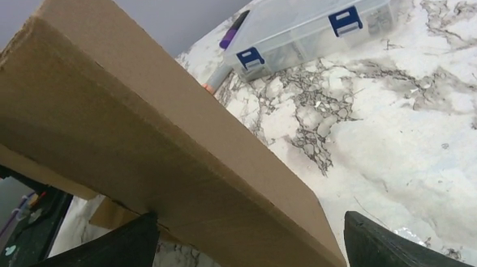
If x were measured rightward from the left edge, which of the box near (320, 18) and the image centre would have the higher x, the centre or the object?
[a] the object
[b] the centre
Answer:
a
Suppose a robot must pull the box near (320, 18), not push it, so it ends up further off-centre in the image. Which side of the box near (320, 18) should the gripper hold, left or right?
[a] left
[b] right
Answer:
b
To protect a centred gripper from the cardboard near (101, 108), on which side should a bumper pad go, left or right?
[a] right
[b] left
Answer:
b
